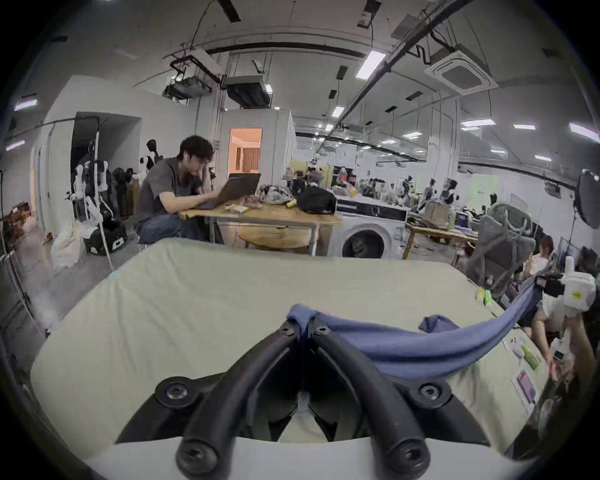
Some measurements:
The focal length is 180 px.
Say whether the point at (x=309, y=158) sits closer to the lens than the point at (x=206, y=164) does. Yes or no?
Answer:
no
Find the distance between the point at (x=214, y=191) and the camera. Use m.
Answer:
1.00
What's the z-distance of the point at (x=303, y=92) from the camera in m?
Answer:
5.48
How far is the point at (x=373, y=213) from where the picture was taken in m?
Answer:
1.19
Find the distance between the point at (x=342, y=129) and the camera. Use m.
Answer:
6.64
